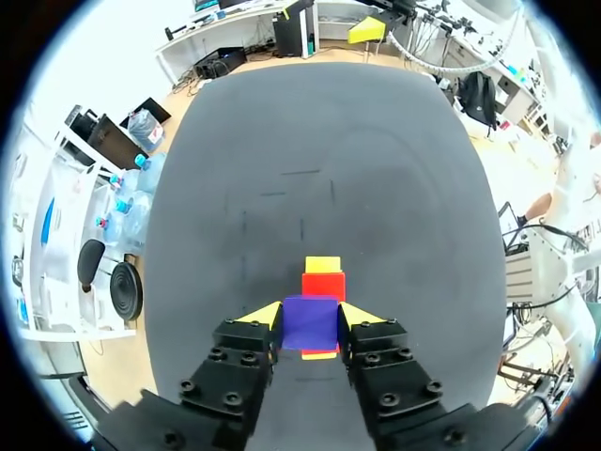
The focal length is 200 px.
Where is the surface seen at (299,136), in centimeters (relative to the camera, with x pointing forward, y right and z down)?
(31.8, -1.8, -16.2)

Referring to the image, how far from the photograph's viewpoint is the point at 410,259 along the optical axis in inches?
9.92

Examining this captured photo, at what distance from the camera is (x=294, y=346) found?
104 millimetres

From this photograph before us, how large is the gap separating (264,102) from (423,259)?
16.57 inches

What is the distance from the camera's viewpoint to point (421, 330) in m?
0.223

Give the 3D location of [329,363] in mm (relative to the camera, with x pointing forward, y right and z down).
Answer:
(221, 26, 179)

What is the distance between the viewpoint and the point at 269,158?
0.308 metres

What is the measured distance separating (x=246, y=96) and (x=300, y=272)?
0.404m

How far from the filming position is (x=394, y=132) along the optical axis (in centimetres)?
31.4

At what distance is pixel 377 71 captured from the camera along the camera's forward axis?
1.240 ft

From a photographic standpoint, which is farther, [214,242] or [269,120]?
[269,120]

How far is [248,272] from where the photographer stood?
0.260 meters

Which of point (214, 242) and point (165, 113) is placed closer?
point (214, 242)

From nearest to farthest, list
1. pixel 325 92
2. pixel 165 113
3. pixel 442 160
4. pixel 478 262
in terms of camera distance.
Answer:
pixel 478 262, pixel 442 160, pixel 325 92, pixel 165 113

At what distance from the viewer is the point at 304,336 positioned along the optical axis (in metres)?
0.103

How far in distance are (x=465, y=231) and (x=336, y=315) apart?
0.292m

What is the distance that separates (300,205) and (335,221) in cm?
5.6
